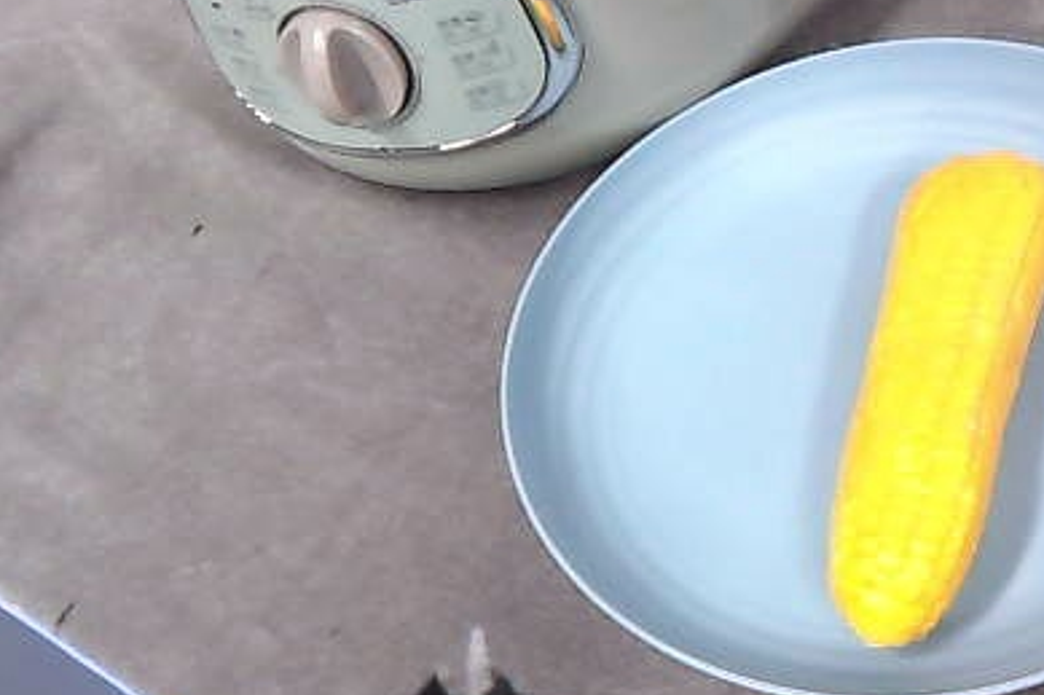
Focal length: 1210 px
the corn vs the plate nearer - the corn
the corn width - 0.03 m
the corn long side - 0.13 m
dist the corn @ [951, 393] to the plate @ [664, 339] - 0.10 m
